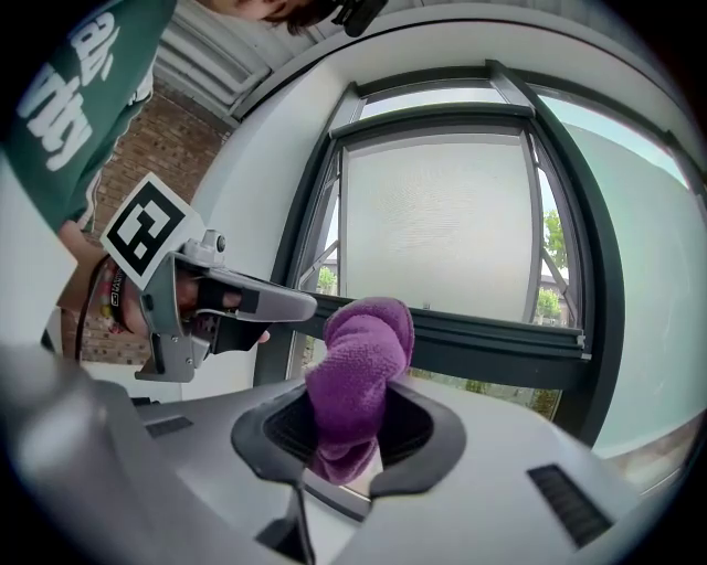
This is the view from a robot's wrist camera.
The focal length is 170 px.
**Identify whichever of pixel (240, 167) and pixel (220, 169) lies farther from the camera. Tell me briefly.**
Farther: pixel (240, 167)

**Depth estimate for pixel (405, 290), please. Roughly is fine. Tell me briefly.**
Depth: 58 cm.

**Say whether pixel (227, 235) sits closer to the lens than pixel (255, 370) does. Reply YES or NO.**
YES

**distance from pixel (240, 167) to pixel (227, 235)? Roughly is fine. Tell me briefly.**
I get 21 cm.

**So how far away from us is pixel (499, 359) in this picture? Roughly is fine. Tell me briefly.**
25 cm from the camera.

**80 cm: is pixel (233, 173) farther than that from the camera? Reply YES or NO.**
NO

